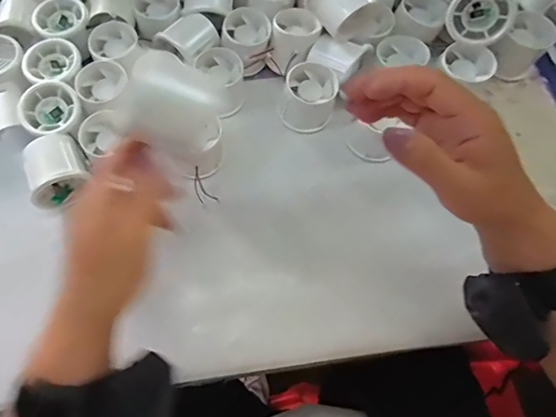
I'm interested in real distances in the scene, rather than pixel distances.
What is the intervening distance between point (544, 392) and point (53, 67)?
1.818 feet

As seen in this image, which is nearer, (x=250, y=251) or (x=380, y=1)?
(x=250, y=251)

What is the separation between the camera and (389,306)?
434 millimetres

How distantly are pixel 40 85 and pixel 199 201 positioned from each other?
19.1 centimetres

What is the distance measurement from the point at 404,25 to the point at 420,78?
9.25 inches

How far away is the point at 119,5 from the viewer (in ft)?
1.514

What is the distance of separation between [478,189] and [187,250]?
243 mm

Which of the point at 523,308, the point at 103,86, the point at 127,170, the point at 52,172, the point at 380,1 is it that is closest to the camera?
the point at 127,170

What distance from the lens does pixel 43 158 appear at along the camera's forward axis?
0.381 m

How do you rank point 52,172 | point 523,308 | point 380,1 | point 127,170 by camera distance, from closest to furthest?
point 127,170 < point 523,308 < point 52,172 < point 380,1

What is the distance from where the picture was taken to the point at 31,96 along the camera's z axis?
0.393 m

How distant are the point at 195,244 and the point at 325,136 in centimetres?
17.5

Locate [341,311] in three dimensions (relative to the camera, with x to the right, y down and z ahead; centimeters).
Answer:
(5.5, 9.3, 43.1)

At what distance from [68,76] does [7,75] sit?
60mm

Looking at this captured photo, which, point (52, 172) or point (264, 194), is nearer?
point (52, 172)

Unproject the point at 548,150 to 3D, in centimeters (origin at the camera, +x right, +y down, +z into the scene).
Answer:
(27.2, -6.2, 49.9)

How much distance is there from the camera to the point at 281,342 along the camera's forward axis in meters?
0.404

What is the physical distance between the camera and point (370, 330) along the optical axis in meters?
0.426

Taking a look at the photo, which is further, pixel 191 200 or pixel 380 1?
pixel 380 1

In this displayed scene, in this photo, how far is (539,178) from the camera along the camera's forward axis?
49.5cm

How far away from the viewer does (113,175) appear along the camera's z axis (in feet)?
0.884

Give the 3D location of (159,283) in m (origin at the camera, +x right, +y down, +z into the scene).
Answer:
(-0.105, 0.066, 0.387)

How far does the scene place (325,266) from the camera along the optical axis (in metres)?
0.443
